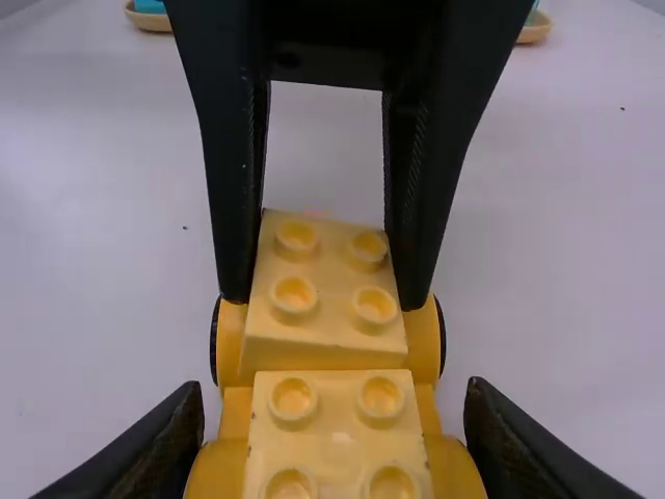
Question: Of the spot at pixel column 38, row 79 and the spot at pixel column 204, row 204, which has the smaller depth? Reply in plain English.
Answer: Measured from the camera, the closer of the spot at pixel column 38, row 79 and the spot at pixel column 204, row 204 is the spot at pixel column 204, row 204.

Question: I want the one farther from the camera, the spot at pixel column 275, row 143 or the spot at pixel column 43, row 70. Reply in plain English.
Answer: Of the spot at pixel column 275, row 143 and the spot at pixel column 43, row 70, the camera is farther from the spot at pixel column 43, row 70.

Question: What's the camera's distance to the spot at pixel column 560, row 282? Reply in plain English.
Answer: The distance between the lens and the spot at pixel column 560, row 282 is 15.4 centimeters.

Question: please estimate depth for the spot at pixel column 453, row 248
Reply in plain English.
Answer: The spot at pixel column 453, row 248 sits 16.5 centimeters from the camera.

